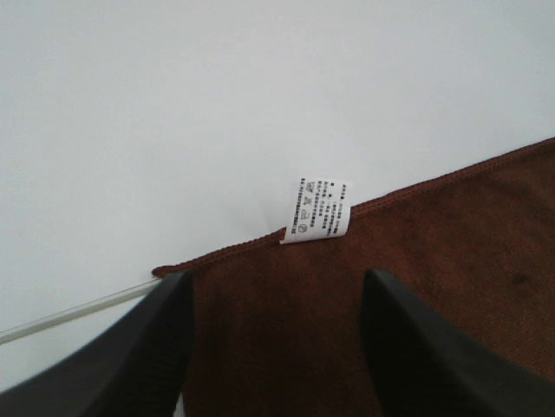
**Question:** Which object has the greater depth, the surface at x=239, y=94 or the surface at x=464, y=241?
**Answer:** The surface at x=239, y=94.

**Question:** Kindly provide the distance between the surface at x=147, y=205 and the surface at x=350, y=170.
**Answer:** 10.6 cm.

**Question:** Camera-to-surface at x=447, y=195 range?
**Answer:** 22.1 cm.

